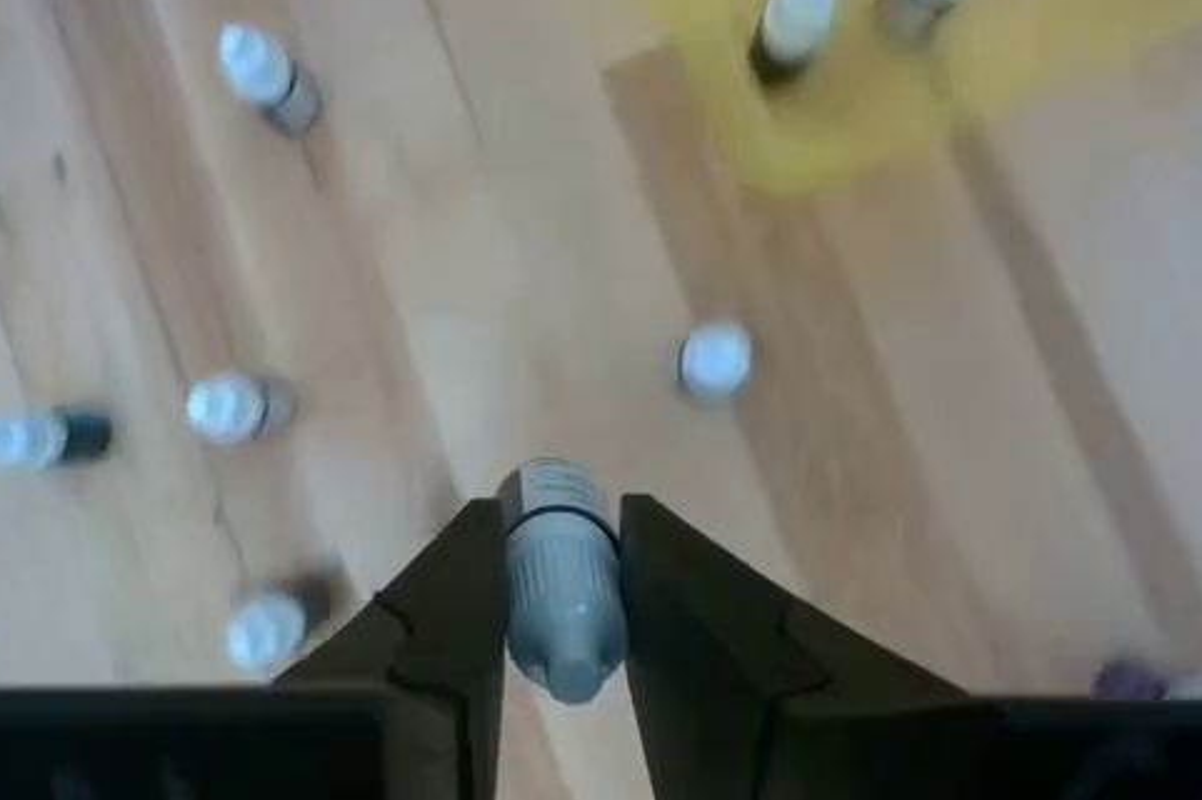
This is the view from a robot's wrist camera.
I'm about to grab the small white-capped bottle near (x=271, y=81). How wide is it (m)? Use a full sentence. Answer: For the small white-capped bottle near (x=271, y=81), the width is 0.018 m.
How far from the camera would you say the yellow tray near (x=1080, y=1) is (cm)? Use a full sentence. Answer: The yellow tray near (x=1080, y=1) sits 24.3 cm from the camera.
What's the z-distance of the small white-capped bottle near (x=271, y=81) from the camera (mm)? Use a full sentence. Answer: Looking through the camera, the small white-capped bottle near (x=271, y=81) is about 235 mm away.
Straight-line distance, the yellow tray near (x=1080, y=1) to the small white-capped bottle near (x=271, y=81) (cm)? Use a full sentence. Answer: As the crow flies, the yellow tray near (x=1080, y=1) to the small white-capped bottle near (x=271, y=81) is 24.5 cm.
